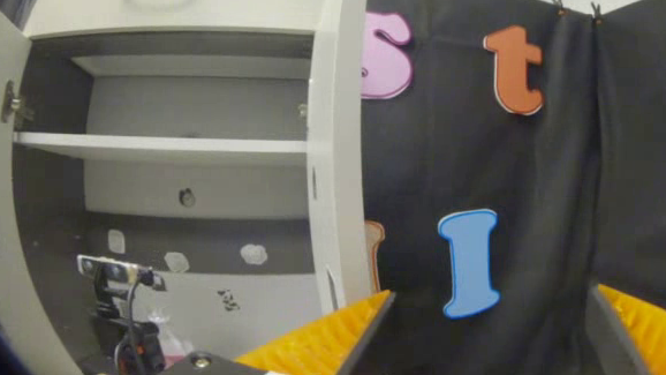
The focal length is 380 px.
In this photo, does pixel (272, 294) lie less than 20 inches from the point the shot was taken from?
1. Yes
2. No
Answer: 2
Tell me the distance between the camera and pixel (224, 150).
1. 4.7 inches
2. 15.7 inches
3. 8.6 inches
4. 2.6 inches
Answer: 2
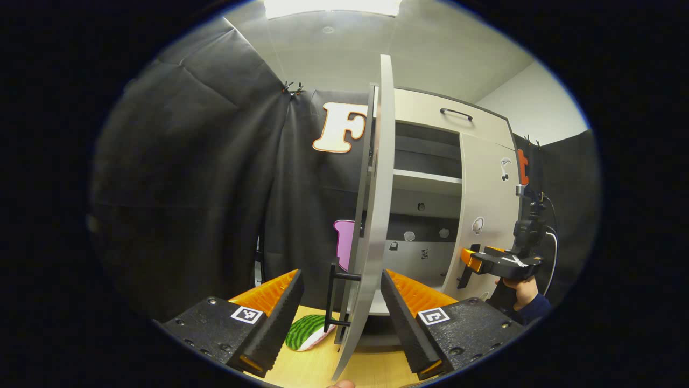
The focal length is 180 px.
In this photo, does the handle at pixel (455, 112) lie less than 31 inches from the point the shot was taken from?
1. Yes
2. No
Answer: 1
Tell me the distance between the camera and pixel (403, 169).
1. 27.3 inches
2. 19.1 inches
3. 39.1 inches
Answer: 1
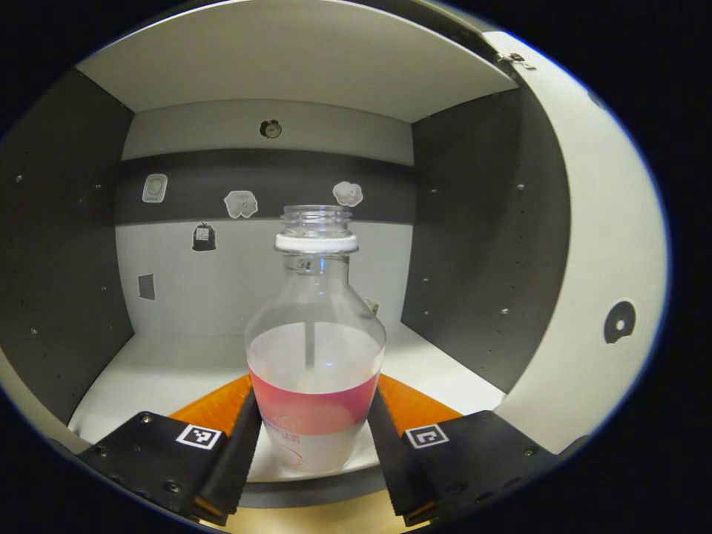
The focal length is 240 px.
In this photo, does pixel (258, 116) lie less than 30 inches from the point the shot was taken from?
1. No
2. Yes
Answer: 2
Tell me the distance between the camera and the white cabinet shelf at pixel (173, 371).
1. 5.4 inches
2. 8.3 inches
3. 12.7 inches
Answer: 2
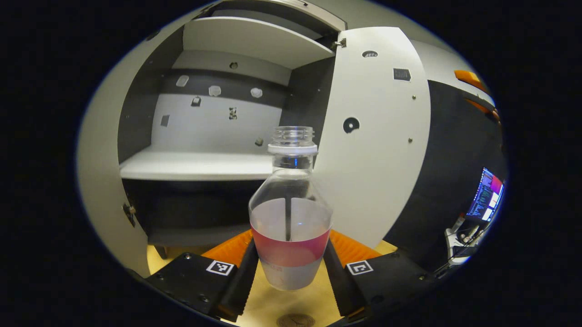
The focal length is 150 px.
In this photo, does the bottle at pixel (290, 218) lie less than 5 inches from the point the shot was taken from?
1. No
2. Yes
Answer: 2
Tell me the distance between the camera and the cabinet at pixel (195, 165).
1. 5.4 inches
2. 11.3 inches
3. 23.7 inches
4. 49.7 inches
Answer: 2
